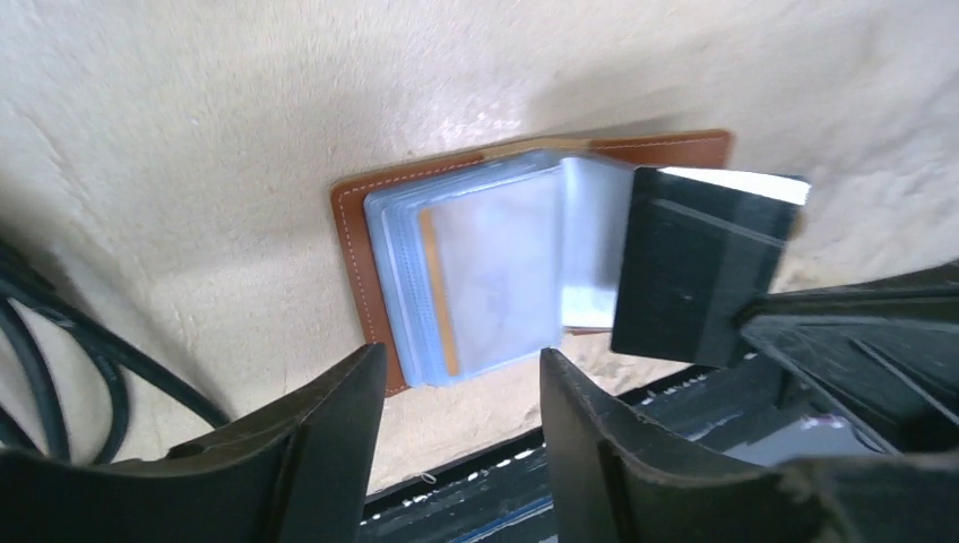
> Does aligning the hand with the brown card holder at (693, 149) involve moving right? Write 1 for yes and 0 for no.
1
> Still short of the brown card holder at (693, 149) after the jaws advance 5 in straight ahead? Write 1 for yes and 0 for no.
0
